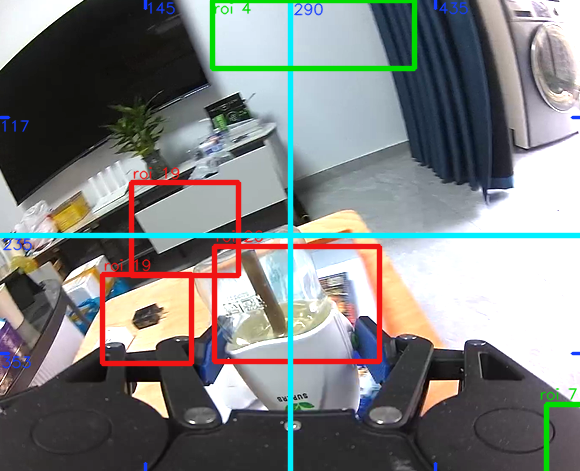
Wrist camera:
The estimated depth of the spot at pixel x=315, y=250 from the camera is 1.4 ft.
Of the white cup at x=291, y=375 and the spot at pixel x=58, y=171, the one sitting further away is the spot at pixel x=58, y=171.
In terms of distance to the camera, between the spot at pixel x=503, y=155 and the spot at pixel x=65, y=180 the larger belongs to the spot at pixel x=65, y=180.
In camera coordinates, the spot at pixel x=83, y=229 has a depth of 4.2 ft.
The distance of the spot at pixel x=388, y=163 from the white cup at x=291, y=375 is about 5.7 ft.
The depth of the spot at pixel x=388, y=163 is 5.5 ft.
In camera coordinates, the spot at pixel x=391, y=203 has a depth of 4.3 ft.
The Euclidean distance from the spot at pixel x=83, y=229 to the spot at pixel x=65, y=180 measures 1.5 ft.
